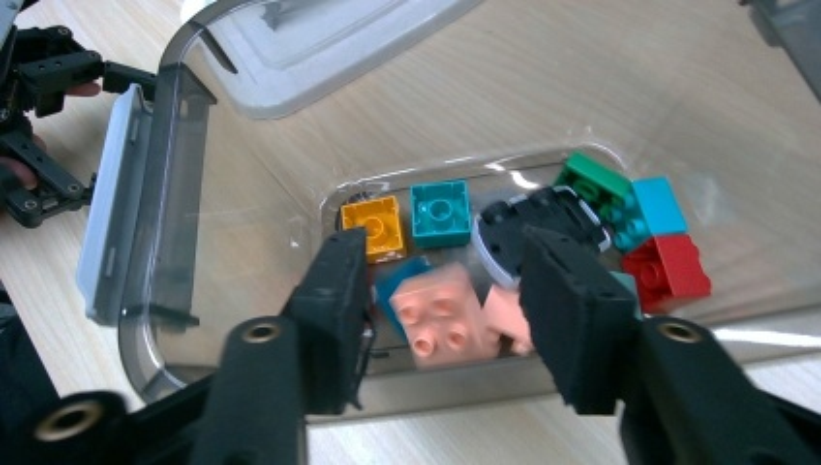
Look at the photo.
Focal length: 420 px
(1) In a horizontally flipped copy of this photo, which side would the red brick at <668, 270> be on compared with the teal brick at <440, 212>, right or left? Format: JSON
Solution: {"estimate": "left"}
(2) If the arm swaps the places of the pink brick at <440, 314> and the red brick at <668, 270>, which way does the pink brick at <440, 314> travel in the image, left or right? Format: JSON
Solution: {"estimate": "right"}
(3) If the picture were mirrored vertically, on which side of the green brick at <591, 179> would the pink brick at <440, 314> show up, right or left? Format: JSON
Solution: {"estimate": "left"}
